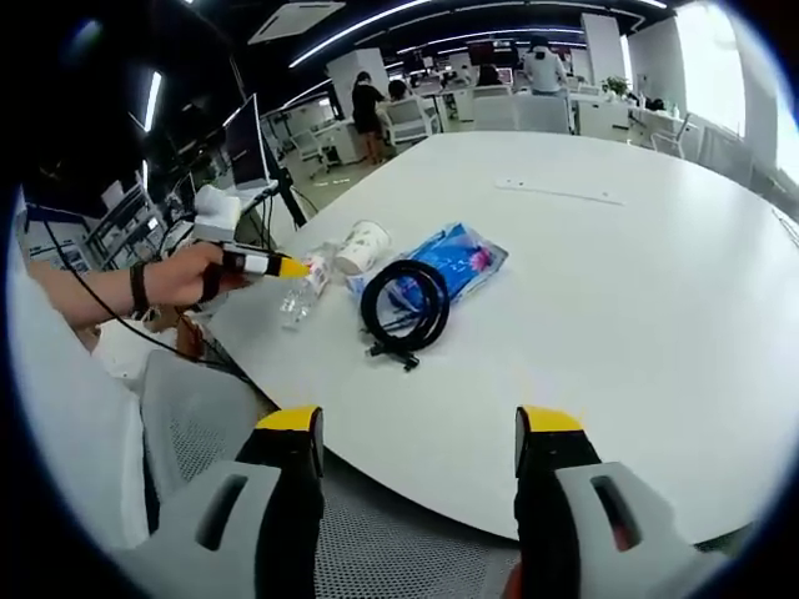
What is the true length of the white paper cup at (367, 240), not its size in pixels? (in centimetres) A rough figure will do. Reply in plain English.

9 cm end to end.

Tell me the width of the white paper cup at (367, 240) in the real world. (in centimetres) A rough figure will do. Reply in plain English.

Roughly 6 cm.

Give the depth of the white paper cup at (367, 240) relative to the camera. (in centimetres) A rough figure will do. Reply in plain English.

40 cm from the camera.

